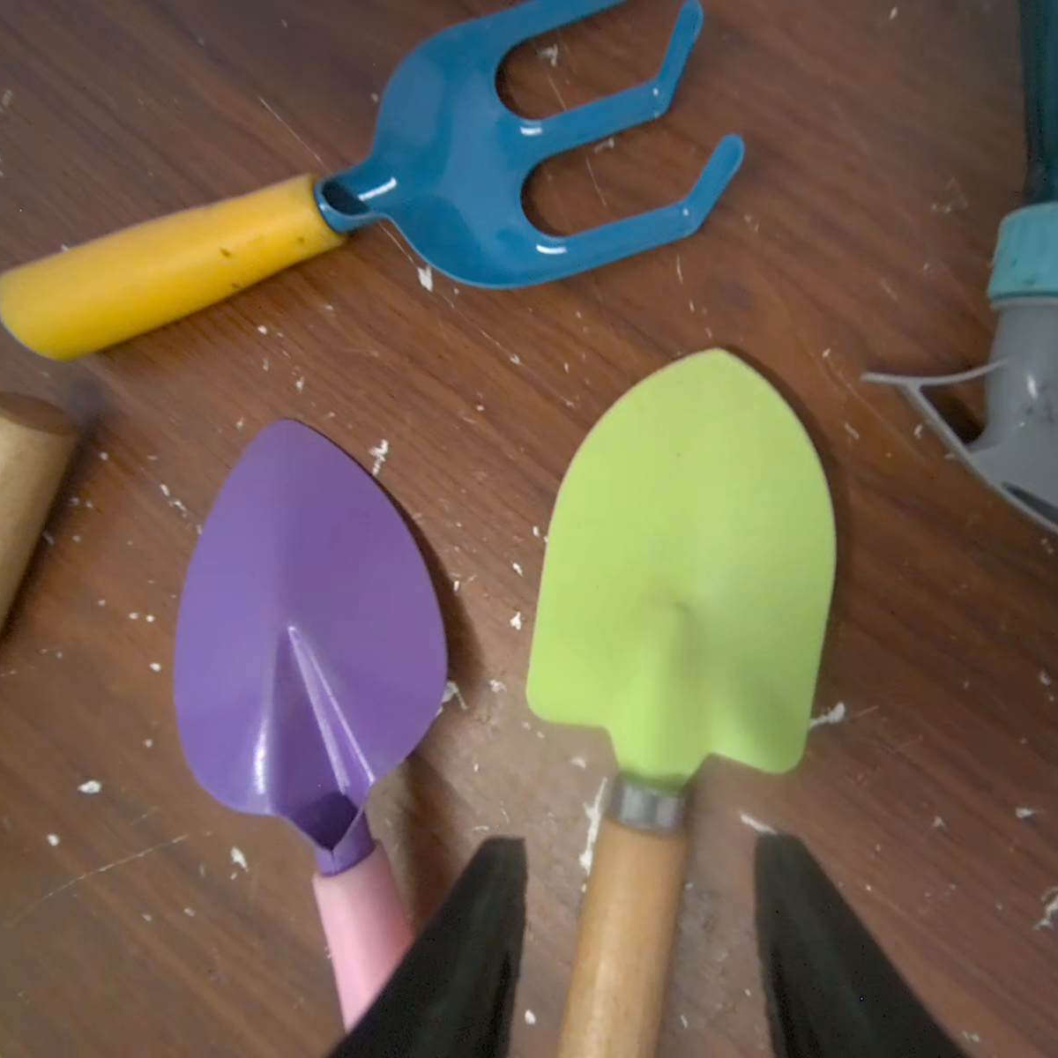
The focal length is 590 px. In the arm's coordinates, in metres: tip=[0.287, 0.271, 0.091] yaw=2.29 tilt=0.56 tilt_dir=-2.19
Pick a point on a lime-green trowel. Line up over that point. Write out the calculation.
Lime-green trowel: at (682, 569)
Spot straight below the gripper: (662, 755)
Gap right in the image ≈ 0.005 m
Gap up in the image ≈ 0.047 m
Image right, in the arm's axes = (cos(yaw), sin(yaw)) = (cos(2.29), sin(2.29)) = (-0.659, 0.752)
Image up, in the arm's axes = (-sin(yaw), cos(yaw)) = (-0.752, -0.659)
Move = gap right × image right + gap up × image up = 0.005 × (-0.659, 0.752) + 0.047 × (-0.752, -0.659) = (-0.039, -0.027) m
New position = tip + move = (0.287, 0.271) + (-0.039, -0.027) = (0.248, 0.244) m
Distance to move = √((-0.039)² + (-0.027)²) = 0.047 m
Lined up before moving (within 0.02 m)? 0.047 ≥ 0.02, so no
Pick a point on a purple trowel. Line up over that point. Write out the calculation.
Purple trowel: at (306, 622)
Spot straight below the gripper: (662, 755)
Gap right in the image ≈ -0.103 m
Gap up in the image ≈ 0.032 m
Image right, in the arm's axes = (cos(yaw), sin(yaw)) = (cos(2.29), sin(2.29)) = (-0.659, 0.752)
Image up, in the arm's axes = (-sin(yaw), cos(yaw)) = (-0.752, -0.659)
Move = gap right × image right + gap up × image up = -0.103 × (-0.659, 0.752) + 0.032 × (-0.752, -0.659) = (0.044, -0.099) m
New position = tip + move = (0.287, 0.271) + (0.044, -0.099) = (0.331, 0.172) m
Distance to move = √(0.044² + (-0.099)²) = 0.108 m
Lined up before moving (within 0.02 m)? 0.108 ≥ 0.02, so no
